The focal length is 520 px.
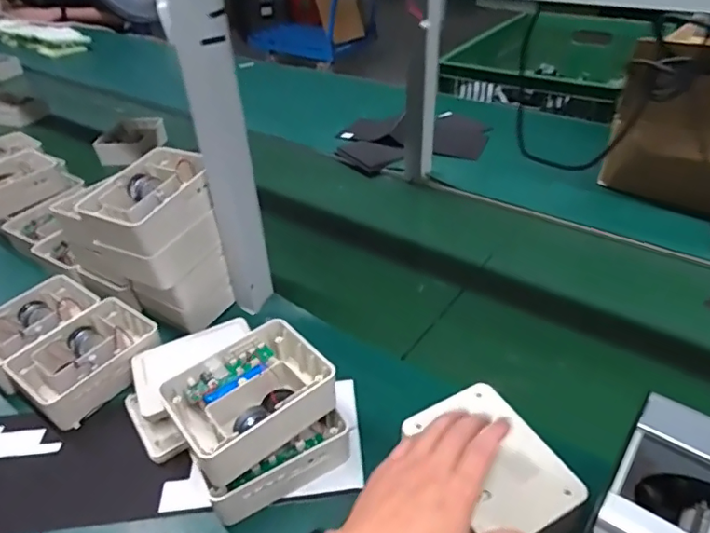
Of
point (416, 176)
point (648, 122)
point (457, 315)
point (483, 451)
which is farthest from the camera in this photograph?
point (416, 176)

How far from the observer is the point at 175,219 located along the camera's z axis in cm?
58.3

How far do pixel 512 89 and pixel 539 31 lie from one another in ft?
0.647

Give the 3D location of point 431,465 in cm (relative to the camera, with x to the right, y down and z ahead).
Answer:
(5.7, 14.8, 38.6)

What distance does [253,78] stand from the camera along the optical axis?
5.318ft

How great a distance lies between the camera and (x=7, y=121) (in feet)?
4.283

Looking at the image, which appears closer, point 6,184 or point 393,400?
point 393,400

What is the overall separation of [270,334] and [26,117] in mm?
1190

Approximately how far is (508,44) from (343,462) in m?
1.490

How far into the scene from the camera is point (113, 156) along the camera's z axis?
1.085 metres

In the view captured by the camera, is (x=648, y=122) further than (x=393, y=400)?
Yes

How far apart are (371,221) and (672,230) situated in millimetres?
515

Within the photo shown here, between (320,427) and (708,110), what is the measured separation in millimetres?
682

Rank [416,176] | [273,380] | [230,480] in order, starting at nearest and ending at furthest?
[230,480] → [273,380] → [416,176]

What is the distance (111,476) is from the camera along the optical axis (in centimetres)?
57.5

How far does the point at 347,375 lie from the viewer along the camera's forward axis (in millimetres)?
600

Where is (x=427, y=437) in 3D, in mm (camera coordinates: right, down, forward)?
(58, 136, 414)

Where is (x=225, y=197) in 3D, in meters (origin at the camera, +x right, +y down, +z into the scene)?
(-0.155, -0.083, 0.617)

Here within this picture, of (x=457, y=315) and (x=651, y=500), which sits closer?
(x=651, y=500)

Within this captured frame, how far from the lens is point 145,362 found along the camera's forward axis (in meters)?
0.589

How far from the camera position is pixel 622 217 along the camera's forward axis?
0.918 m

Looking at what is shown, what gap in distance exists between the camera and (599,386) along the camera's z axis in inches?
22.76

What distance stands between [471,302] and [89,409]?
48.7 centimetres
